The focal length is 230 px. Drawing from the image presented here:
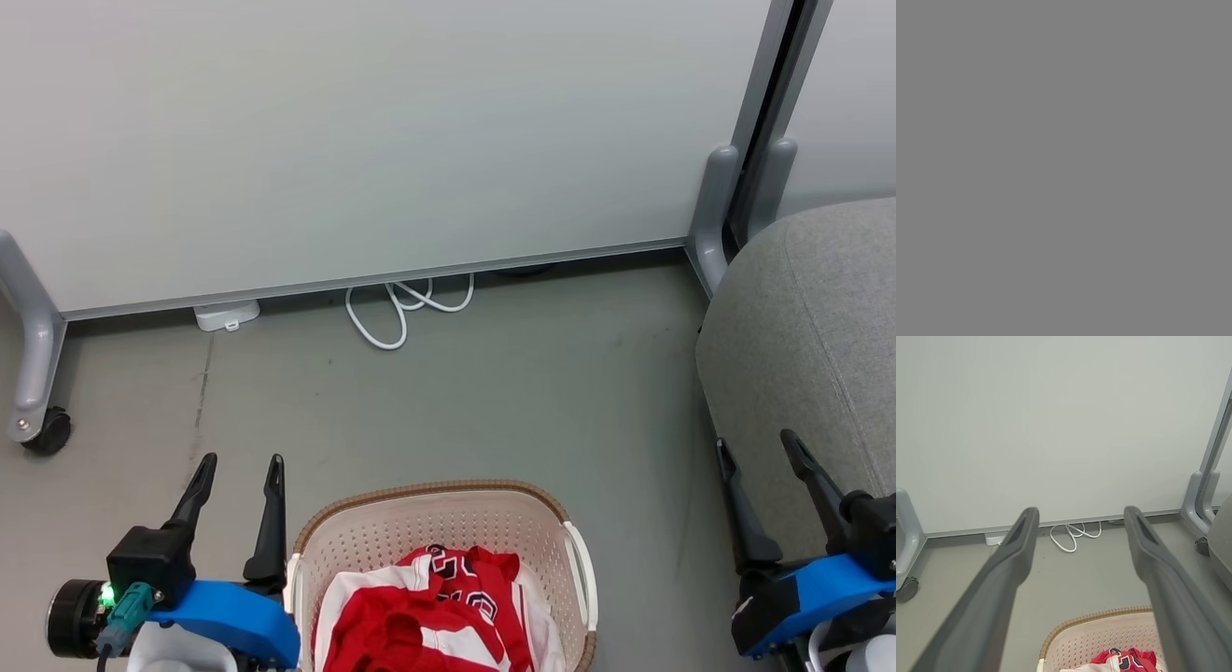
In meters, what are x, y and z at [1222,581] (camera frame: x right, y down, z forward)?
(0.487, 0.242, 0.653)

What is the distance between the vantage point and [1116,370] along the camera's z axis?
0.564m

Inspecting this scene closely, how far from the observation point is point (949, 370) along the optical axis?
0.528 meters

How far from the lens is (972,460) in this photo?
2.123 ft

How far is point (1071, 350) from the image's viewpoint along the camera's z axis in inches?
20.85

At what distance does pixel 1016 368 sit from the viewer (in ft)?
1.768

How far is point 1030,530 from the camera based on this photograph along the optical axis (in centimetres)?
9.4

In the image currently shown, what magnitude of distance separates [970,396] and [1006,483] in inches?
9.74

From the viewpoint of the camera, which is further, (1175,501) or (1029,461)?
(1175,501)

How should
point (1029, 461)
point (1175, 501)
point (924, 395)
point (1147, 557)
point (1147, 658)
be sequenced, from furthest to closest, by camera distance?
point (1175, 501) > point (1029, 461) > point (924, 395) > point (1147, 658) > point (1147, 557)

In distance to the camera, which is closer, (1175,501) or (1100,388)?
(1100,388)

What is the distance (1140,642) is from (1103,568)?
0.264m

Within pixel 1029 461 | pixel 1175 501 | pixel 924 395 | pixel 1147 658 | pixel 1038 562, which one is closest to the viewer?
pixel 1147 658

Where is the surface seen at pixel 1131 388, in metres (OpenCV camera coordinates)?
(0.183, -0.314, 0.590)

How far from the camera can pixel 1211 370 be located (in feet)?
1.920

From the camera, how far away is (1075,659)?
45.7cm

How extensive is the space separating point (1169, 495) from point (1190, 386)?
0.371 meters

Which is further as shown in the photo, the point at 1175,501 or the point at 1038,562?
the point at 1175,501

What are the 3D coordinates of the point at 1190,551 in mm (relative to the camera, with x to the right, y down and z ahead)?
(448, 169, 764)

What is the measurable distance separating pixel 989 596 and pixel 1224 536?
26.34 inches

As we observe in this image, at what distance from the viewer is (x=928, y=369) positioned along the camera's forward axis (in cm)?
52.3

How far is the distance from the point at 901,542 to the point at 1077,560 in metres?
0.621

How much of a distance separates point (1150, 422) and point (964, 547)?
0.730 meters
